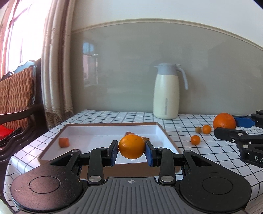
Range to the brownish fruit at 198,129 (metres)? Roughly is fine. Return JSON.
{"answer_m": 0.43}

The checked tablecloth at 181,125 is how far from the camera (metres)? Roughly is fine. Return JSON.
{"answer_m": 0.53}

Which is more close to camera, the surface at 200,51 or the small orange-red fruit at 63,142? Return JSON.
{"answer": "small orange-red fruit at 63,142"}

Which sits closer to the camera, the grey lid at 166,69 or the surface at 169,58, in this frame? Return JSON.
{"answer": "grey lid at 166,69"}

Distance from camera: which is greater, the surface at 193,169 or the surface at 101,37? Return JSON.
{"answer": "surface at 101,37"}

